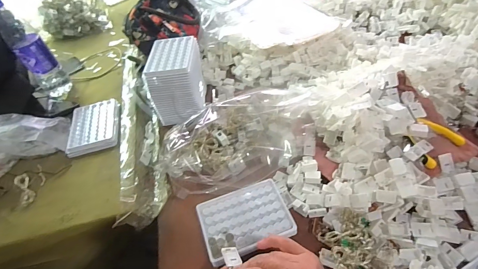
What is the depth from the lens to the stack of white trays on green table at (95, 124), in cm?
61.7
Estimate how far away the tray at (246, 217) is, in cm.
44.8
